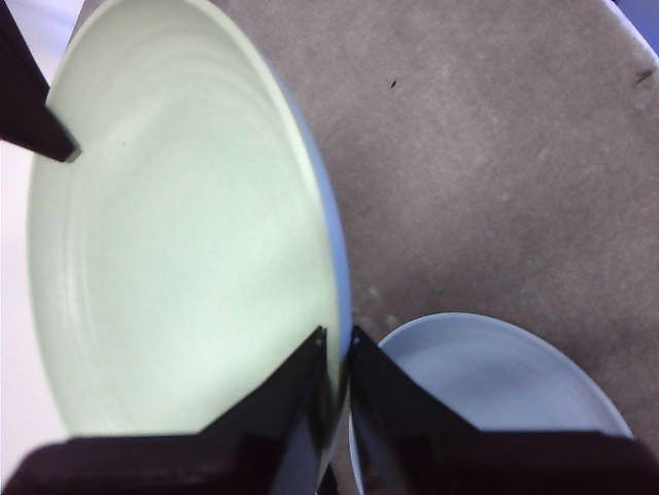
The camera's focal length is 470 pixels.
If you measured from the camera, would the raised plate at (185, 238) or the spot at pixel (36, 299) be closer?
the raised plate at (185, 238)
